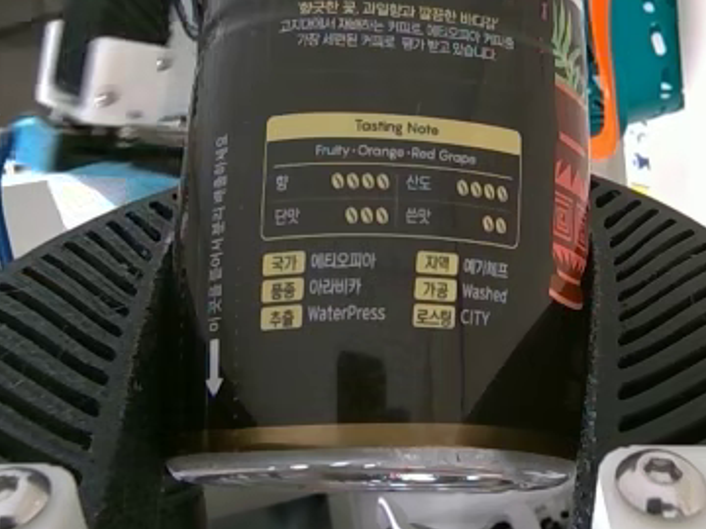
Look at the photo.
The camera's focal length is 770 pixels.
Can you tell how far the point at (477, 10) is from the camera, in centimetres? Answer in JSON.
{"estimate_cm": 9.5}
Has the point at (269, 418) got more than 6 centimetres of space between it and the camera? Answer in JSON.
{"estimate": true}
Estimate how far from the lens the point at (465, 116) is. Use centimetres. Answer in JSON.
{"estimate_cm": 9.2}
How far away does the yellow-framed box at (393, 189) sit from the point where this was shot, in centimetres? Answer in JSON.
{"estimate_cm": 9.0}
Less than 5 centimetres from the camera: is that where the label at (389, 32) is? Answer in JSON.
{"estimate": false}
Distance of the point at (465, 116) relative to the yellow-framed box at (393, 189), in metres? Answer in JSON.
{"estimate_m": 0.013}
